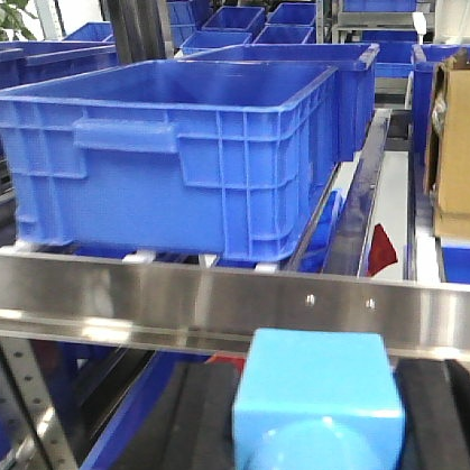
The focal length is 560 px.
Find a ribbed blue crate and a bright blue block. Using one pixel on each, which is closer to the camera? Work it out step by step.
Ribbed blue crate: at (153, 156), depth ≈ 57.9 cm
Bright blue block: at (318, 417), depth ≈ 9.5 cm
Compare the depths: 9.5 < 57.9
Closer to the camera: bright blue block
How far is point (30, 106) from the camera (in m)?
0.574
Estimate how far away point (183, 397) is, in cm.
10.2
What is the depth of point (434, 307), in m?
0.530
